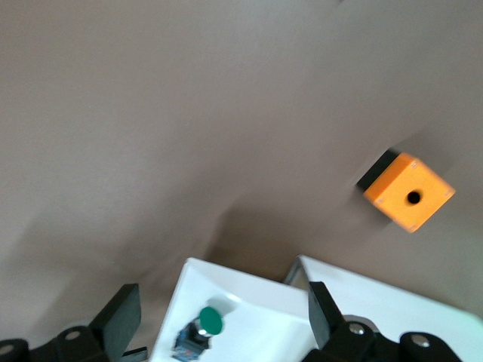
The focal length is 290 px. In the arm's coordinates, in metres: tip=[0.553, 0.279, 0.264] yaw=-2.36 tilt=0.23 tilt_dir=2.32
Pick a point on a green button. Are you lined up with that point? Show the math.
Green button: at (210, 318)
Spot straight below the gripper: (234, 160)
Offset right in the picture ≈ -0.035 m
Offset up in the picture ≈ -0.187 m
Picture right, in the arm's axes = (cos(yaw), sin(yaw)) = (cos(-2.36), sin(-2.36)) = (-0.710, -0.704)
Picture up, in the arm's axes = (-sin(yaw), cos(yaw)) = (0.704, -0.710)
Move = offset right · picture right + offset up · picture up = -0.035 · (-0.710, -0.704) + (-0.187) · (0.704, -0.710) = (-0.107, 0.157) m
Goal = tip + move = (0.553, 0.279) + (-0.107, 0.157) = (0.446, 0.436) m
Length of the move = √((-0.107)² + 0.157²) = 0.190 m
Lined up (within 0.02 m)? 0.190 ≥ 0.02, so no
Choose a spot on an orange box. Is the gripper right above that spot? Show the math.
Orange box: at (400, 185)
Spot straight below the gripper: (234, 160)
Offset right in the picture ≈ 0.209 m
Offset up in the picture ≈ -0.018 m
Picture right, in the arm's axes = (cos(yaw), sin(yaw)) = (cos(-2.36), sin(-2.36)) = (-0.710, -0.704)
Picture up, in the arm's axes = (-sin(yaw), cos(yaw)) = (0.704, -0.710)
Move = offset right · picture right + offset up · picture up = 0.209 · (-0.710, -0.704) + (-0.018) · (0.704, -0.710) = (-0.161, -0.134) m
Goal = tip + move = (0.553, 0.279) + (-0.161, -0.134) = (0.392, 0.145) m
Length of the move = √((-0.161)² + (-0.134)²) = 0.209 m
Lined up (within 0.02 m)? 0.209 ≥ 0.02, so no
